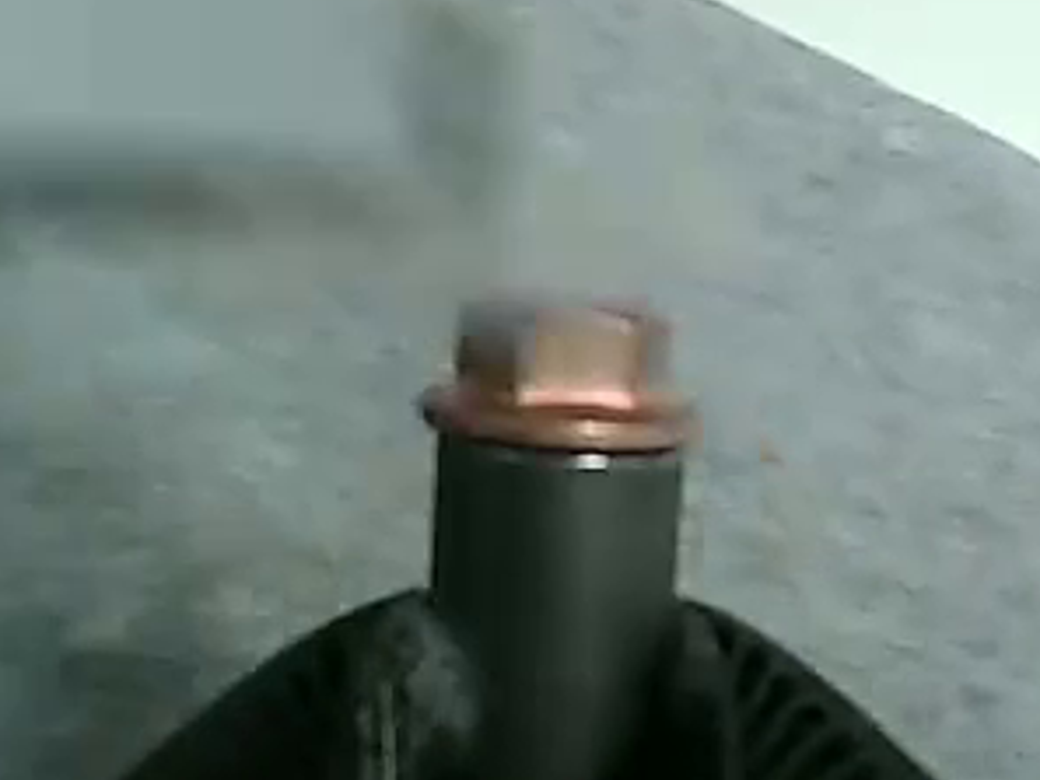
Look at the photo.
Input: The dark sleeve — depth in inches?
Output: About 4 inches.
Input: Depth to the copper bolt, please. (Unit: inches)
Output: About 5 inches.
